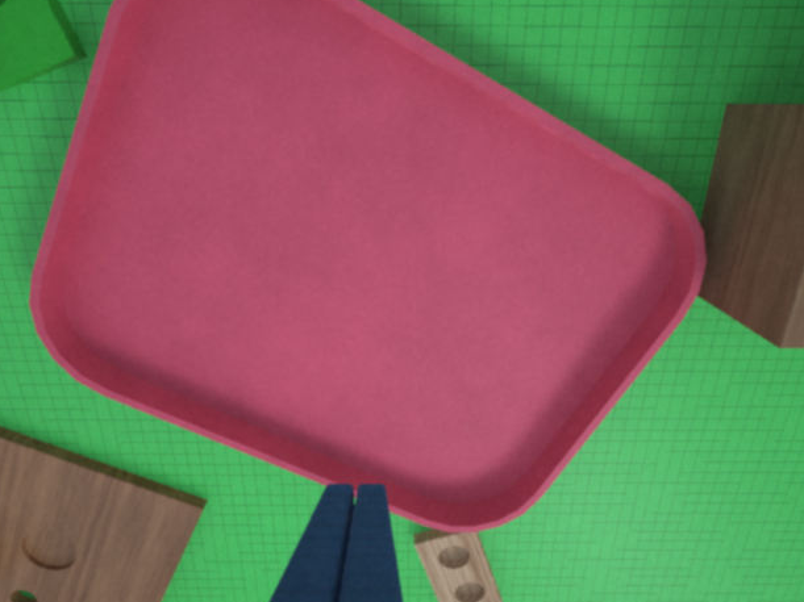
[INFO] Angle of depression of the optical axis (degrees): 68
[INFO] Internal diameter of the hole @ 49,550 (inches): 1.4
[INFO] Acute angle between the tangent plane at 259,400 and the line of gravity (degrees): 90
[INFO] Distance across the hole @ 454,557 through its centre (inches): 0.8
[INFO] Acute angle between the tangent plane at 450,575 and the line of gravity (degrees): 88
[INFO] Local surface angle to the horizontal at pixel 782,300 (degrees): 90
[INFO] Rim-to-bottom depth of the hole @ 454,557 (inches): 0.3
